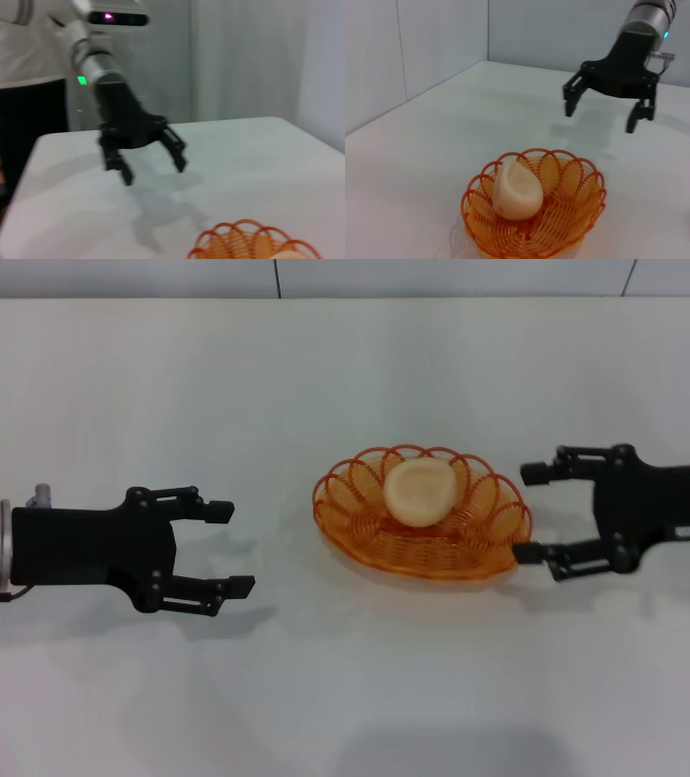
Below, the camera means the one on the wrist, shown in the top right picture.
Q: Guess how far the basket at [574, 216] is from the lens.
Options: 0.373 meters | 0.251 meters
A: 0.373 meters
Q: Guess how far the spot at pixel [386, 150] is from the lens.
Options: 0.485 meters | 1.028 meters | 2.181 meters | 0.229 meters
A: 0.485 meters
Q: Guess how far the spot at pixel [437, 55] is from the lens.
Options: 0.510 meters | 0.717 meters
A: 0.717 meters
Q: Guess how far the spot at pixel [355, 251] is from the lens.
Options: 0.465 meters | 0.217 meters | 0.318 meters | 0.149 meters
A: 0.318 meters
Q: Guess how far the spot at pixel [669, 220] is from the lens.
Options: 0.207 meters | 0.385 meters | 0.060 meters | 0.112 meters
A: 0.385 meters
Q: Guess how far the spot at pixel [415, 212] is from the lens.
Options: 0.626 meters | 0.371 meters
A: 0.371 meters
